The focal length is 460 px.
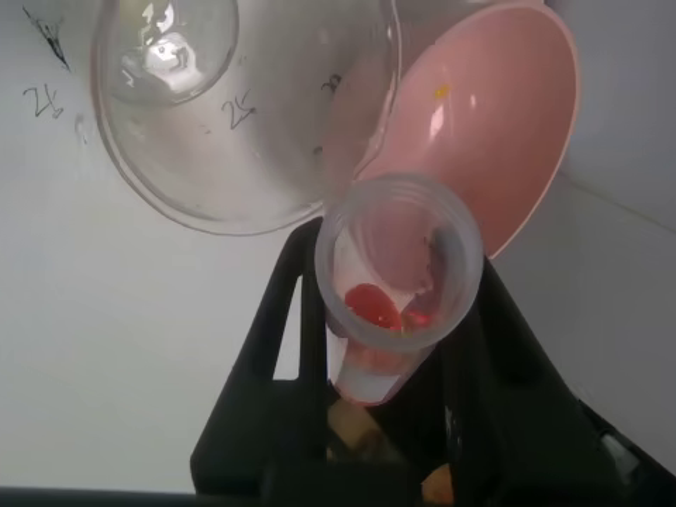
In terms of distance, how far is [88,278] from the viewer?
8.79 inches

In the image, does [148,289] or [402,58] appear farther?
[148,289]

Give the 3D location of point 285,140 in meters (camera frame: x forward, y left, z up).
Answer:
(0.244, 0.028, 0.060)

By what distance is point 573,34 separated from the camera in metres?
0.297

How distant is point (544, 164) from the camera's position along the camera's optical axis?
10.55 inches

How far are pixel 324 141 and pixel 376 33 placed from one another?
0.200ft

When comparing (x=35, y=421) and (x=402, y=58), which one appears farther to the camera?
(x=35, y=421)

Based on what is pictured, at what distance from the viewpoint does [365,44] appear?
0.781 feet

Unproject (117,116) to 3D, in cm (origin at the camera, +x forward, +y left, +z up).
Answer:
(19.3, 9.3, 5.8)

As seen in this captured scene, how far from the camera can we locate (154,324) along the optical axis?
260 mm

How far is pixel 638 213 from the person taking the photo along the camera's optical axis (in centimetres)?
37.4

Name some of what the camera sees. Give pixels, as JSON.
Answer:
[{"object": "red tube", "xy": [396, 282]}]

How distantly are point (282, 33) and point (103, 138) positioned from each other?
0.093 metres

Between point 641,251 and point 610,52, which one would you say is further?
point 641,251

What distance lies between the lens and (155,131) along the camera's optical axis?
0.672 feet

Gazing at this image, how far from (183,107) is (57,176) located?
0.199 feet

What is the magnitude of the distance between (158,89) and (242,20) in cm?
4.8

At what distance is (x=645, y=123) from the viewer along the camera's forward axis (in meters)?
0.304
